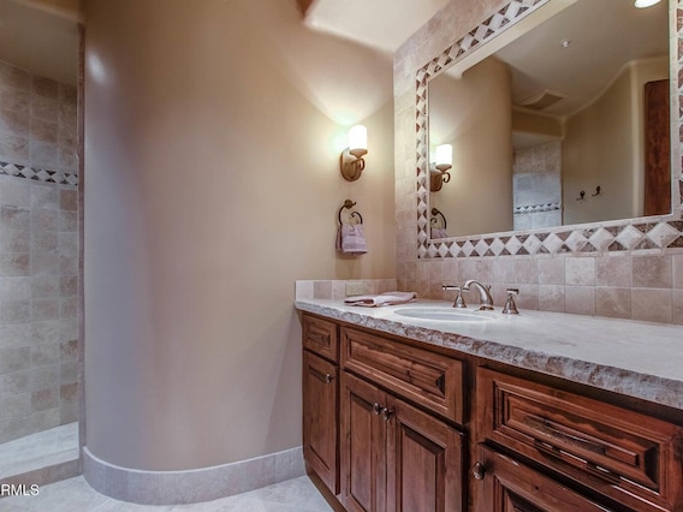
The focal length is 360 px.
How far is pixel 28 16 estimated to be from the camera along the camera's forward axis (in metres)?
1.82

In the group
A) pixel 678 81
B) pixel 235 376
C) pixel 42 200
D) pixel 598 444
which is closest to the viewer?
pixel 598 444

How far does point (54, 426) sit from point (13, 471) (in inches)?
28.6

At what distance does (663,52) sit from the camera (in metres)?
1.09

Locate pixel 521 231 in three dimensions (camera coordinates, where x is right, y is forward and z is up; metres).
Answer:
(0.74, 1.48, 0.10)

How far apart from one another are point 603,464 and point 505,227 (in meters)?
1.08

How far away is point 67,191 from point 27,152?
1.06 feet

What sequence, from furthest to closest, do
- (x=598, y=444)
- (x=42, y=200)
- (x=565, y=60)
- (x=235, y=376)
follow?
(x=42, y=200) > (x=235, y=376) > (x=565, y=60) > (x=598, y=444)

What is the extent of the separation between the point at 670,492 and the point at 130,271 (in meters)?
1.87

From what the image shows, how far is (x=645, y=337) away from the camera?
0.84 meters

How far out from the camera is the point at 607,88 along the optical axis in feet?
4.09

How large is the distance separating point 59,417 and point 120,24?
2.50 m

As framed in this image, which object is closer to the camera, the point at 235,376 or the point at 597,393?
the point at 597,393

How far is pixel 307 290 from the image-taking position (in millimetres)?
1888

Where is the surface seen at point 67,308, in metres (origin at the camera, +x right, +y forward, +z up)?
(-1.94, 2.49, -0.37)

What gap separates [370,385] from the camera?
49.1 inches

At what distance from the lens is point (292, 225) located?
1867 mm

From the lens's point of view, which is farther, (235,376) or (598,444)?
(235,376)

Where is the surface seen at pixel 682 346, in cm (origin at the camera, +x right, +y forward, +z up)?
(70, 74, -19)

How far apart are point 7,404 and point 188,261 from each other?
1.76 metres

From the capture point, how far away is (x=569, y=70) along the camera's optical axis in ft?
4.49

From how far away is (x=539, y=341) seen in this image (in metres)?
0.77

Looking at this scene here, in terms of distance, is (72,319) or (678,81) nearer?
(678,81)
